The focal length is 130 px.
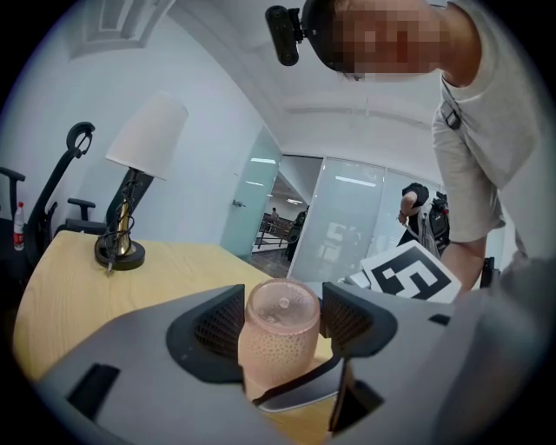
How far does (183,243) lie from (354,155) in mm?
2636

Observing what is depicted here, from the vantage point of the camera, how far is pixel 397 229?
5.215ft

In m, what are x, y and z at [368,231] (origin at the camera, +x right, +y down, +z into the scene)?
(1.352, 0.143, 1.776)

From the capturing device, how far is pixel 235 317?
69 millimetres

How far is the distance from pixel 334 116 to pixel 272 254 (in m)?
3.584

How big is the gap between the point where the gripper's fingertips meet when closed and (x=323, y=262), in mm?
2093

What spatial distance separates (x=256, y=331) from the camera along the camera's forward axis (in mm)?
68

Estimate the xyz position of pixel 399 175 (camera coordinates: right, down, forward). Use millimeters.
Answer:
(1965, -782, 1649)

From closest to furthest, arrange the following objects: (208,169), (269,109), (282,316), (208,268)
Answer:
(282,316), (208,268), (208,169), (269,109)

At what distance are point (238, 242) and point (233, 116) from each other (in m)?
1.928

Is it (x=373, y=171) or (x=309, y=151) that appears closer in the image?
(x=373, y=171)

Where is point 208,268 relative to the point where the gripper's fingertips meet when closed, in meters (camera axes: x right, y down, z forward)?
(-0.230, 0.088, 0.250)

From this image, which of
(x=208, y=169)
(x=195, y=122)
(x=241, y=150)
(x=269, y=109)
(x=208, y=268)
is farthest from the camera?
(x=269, y=109)

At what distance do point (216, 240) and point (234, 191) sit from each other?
0.748 m

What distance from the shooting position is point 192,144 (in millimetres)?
1105

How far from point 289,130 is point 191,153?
7.253 ft

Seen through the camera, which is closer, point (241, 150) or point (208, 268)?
point (208, 268)

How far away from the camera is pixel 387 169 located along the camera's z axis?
5.699ft

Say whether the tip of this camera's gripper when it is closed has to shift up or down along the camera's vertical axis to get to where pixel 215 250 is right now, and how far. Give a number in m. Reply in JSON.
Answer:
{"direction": "down", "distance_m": 0.070}

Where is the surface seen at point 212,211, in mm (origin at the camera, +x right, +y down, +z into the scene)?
(-885, -139, 1586)

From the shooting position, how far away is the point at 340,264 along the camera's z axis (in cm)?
188.7

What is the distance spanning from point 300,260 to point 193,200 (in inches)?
70.88

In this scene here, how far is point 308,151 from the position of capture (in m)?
2.335

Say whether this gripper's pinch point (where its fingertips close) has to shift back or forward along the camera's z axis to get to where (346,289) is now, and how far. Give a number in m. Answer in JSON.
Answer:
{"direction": "back", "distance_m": 0.041}

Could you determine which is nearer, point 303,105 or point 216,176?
point 216,176

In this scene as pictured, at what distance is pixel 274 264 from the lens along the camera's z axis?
2.687 metres

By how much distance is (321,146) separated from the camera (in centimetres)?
224.3
